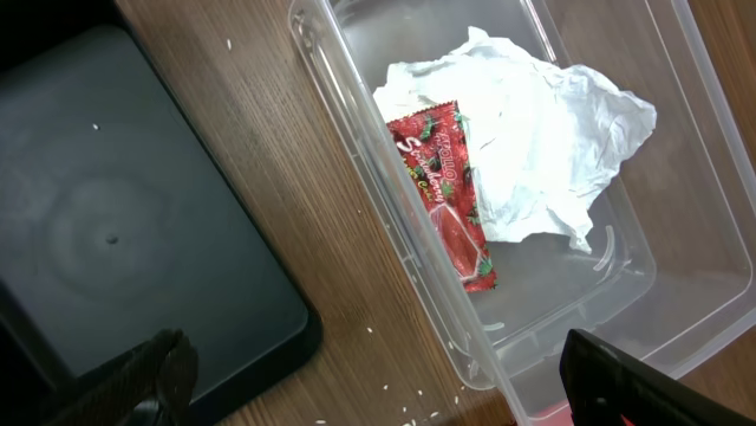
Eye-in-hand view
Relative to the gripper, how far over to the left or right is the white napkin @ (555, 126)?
13 cm right
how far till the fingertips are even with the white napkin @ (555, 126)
22 cm
